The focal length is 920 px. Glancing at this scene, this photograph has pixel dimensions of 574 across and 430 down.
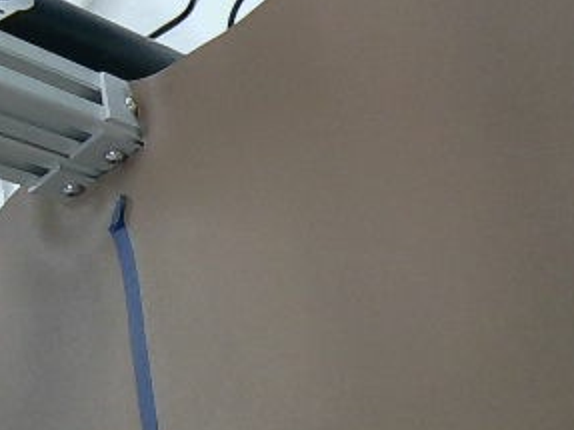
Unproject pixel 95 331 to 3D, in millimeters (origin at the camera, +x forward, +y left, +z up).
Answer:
(446, 90, -55)

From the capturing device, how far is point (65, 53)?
1.543 feet

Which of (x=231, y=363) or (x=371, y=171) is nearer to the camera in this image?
(x=371, y=171)

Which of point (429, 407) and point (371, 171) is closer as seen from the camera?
point (429, 407)

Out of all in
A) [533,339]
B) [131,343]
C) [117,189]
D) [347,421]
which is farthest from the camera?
[117,189]

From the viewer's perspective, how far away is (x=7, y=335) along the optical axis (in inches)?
19.63

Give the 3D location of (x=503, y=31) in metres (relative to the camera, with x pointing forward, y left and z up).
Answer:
(0.323, -0.076, 0.065)

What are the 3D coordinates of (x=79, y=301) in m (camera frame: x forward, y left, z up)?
(0.461, 0.100, -0.042)

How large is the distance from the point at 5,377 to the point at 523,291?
30.3 cm

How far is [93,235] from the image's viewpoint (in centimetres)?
46.3

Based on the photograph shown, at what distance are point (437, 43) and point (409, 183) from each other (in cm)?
5.4

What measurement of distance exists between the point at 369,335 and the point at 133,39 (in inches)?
9.66

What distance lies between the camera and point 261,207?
1.269 ft

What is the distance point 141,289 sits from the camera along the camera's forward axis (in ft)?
1.41

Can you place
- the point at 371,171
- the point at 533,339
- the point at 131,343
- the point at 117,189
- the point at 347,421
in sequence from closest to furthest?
the point at 533,339 → the point at 347,421 → the point at 371,171 → the point at 131,343 → the point at 117,189

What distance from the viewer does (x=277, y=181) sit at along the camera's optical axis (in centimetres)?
38.4

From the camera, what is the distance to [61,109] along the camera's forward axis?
0.41 metres

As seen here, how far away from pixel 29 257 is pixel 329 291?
213 millimetres

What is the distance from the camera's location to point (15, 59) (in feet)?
1.33

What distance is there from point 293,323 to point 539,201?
0.11 metres

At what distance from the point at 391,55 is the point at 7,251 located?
0.860 feet

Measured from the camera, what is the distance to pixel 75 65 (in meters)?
0.43

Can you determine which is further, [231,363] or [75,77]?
[75,77]
